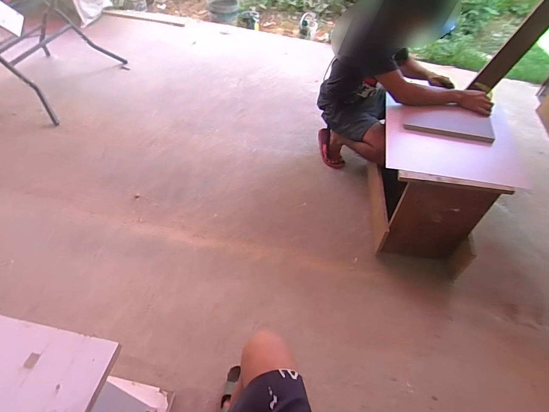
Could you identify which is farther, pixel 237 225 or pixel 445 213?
pixel 237 225

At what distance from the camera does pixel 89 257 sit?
1.406 metres

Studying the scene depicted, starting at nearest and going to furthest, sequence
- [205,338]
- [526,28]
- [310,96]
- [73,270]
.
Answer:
[205,338], [73,270], [526,28], [310,96]

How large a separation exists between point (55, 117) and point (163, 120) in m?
0.686

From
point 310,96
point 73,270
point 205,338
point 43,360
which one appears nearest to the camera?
point 43,360

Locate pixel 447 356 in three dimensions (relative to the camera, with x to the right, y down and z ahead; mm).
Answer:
(586, 510, 1119)

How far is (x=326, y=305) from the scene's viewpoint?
1257 mm

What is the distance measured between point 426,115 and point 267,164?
831 mm

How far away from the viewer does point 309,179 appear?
1810 millimetres

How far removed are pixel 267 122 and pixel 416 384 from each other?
157.3 cm

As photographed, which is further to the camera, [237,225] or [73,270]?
[237,225]

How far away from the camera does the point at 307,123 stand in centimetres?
204.8

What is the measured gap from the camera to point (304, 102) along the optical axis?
2.223 metres

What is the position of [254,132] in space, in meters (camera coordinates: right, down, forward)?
(-0.123, -0.446, 2.012)

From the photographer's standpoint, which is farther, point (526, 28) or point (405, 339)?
point (526, 28)

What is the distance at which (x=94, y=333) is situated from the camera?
1.115 metres

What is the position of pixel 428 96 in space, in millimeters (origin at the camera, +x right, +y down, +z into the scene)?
(665, -472, 1427)

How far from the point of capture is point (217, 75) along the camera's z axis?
8.190ft

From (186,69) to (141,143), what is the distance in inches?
35.30

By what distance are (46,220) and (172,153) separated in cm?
70.8

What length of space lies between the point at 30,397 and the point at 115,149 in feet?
5.296

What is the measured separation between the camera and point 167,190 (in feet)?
5.664

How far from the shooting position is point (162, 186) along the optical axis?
5.699 feet
